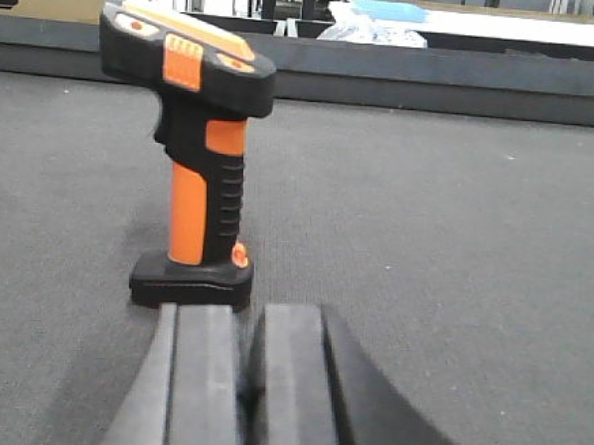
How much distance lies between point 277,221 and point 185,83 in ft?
0.732

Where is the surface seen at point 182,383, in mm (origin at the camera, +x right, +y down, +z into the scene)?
(-16, 22, 94)

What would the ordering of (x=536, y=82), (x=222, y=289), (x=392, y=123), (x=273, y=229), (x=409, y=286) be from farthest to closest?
(x=536, y=82) → (x=392, y=123) → (x=273, y=229) → (x=409, y=286) → (x=222, y=289)

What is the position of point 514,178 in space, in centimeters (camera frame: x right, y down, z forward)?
(22.5, -4.6, 71.9)

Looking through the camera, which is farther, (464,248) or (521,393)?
(464,248)

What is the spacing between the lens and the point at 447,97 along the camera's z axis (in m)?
0.934

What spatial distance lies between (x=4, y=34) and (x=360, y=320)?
2.307 ft

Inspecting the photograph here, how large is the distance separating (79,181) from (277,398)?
542 mm

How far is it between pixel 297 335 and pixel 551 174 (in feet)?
2.266

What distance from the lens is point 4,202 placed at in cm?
54.2

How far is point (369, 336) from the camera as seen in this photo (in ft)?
1.395

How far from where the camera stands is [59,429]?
0.325m

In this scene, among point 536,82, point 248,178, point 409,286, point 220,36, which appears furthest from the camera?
point 536,82

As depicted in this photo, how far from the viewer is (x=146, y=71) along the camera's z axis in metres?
0.354

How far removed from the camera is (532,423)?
37.2 cm

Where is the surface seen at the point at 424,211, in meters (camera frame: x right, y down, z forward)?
(0.114, -0.010, 0.614)

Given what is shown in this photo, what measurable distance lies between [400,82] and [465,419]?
24.86 inches

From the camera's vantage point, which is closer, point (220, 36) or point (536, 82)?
point (220, 36)

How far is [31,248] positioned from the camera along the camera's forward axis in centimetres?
47.9

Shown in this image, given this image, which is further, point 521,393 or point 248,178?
point 248,178

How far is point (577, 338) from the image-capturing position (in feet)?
1.479

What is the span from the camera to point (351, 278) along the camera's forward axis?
49.0 centimetres

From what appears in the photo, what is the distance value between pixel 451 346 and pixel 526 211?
25.8 cm
